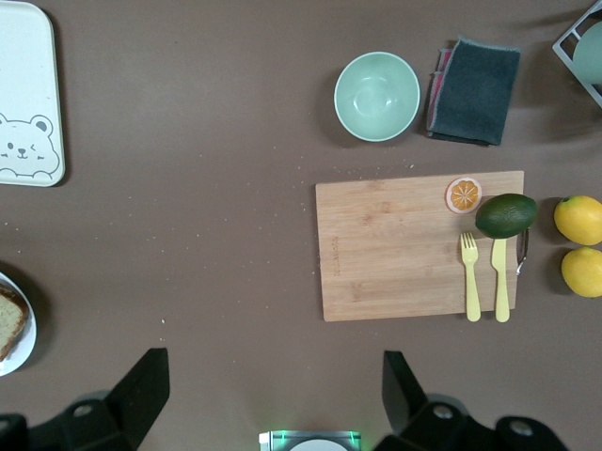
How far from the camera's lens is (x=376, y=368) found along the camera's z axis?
2.160 feet

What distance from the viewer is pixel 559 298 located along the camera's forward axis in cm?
62.3

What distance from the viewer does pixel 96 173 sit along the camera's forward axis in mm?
587

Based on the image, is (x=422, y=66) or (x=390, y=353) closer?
(x=390, y=353)

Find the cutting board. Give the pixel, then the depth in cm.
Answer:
(414, 244), 59.1 cm

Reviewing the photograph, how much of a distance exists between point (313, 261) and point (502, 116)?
368mm

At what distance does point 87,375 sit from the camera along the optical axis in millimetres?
671

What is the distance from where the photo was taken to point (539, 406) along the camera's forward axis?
2.202 ft

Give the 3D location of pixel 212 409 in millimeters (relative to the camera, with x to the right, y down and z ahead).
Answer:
(-172, 345, 684)

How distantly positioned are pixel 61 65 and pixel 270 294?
1.595 ft

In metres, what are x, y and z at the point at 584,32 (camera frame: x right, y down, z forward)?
(0.411, -0.285, 0.528)

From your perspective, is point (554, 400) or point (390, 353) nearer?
point (390, 353)

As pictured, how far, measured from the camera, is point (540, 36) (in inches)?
21.04

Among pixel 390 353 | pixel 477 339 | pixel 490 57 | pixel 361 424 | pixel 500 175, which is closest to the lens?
pixel 390 353

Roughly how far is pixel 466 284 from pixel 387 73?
14.19 inches

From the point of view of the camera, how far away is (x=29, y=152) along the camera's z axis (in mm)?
577

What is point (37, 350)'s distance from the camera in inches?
26.01

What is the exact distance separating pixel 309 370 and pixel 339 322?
109 millimetres
